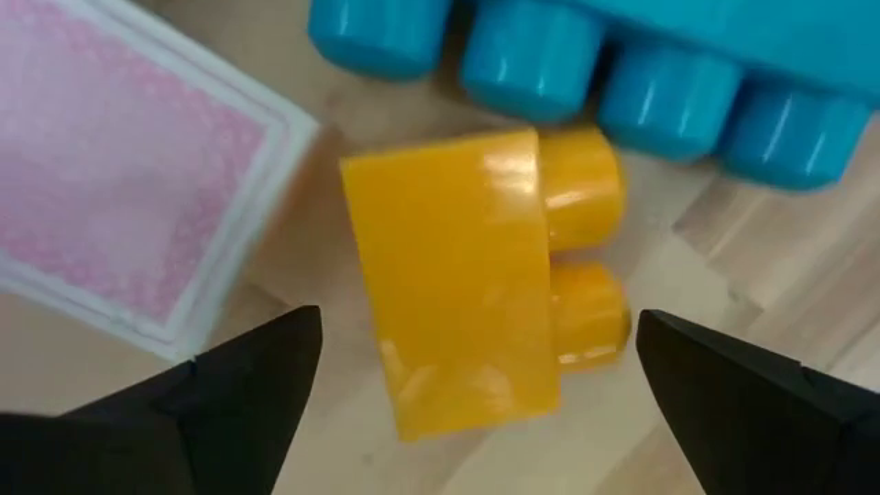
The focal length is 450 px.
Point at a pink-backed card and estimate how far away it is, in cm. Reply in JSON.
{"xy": [154, 146], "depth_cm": 9.2}
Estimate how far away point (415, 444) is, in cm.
13.7
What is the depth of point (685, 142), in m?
0.09
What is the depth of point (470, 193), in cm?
8.5
